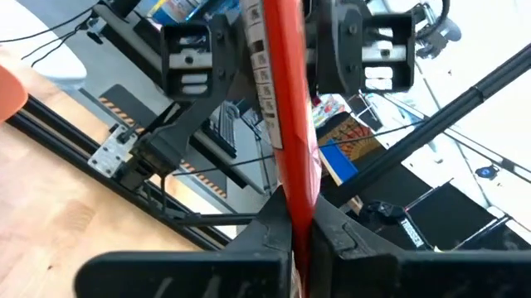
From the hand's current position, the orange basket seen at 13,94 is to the left.
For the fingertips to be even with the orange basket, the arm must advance 10 in.
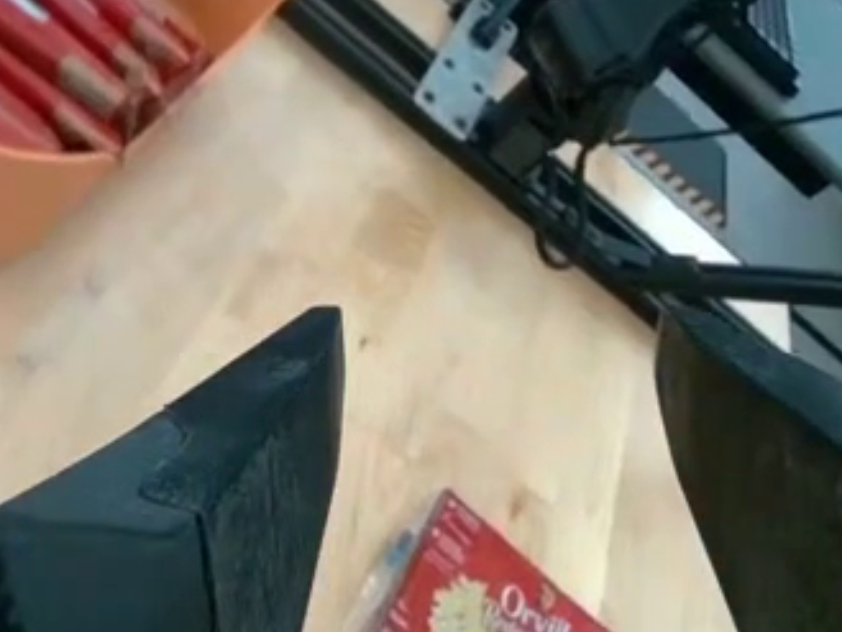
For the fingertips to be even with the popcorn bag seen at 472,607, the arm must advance 9 in.
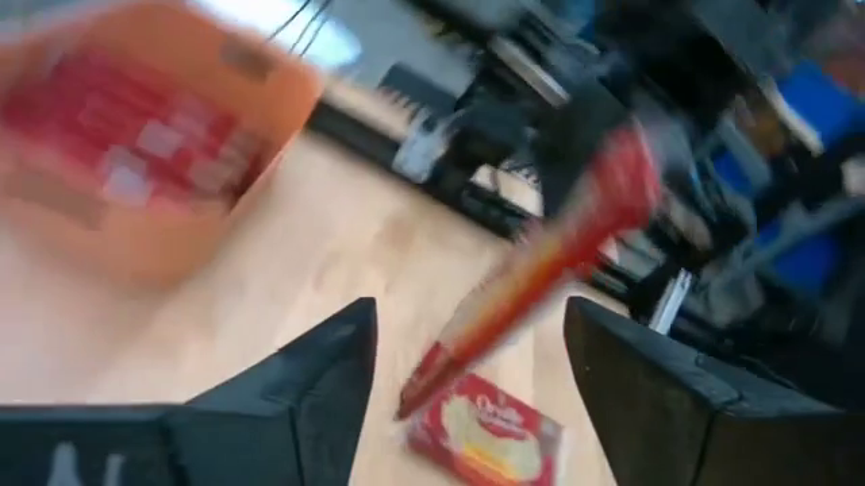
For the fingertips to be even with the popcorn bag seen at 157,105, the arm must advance 11 in.
